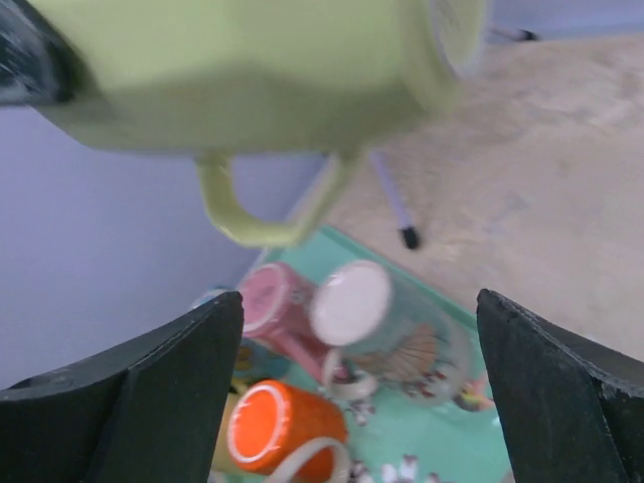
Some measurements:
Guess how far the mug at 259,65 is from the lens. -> 9.1 centimeters
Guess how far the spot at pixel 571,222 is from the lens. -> 40.4 centimeters
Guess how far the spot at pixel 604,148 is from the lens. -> 42.2 centimeters
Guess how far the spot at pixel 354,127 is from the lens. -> 10.5 centimeters
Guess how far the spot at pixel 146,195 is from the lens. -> 65.7 centimeters
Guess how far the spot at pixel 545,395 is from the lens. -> 9.0 centimeters
